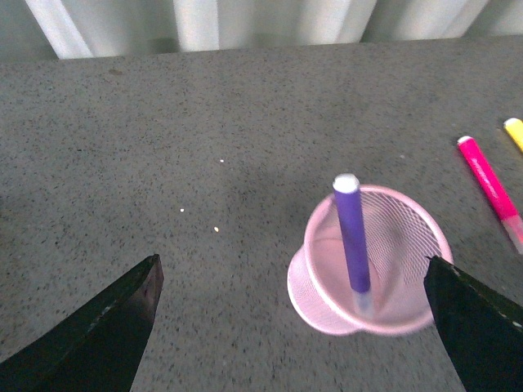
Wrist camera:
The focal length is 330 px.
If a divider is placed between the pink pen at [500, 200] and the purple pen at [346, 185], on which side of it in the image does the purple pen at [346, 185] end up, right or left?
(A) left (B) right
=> (A)
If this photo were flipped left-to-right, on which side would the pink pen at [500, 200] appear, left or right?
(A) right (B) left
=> (B)
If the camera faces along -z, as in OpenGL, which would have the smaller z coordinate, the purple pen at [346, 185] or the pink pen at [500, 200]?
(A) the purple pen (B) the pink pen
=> (B)
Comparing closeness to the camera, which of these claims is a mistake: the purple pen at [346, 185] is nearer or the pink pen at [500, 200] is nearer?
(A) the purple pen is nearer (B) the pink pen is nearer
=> (B)
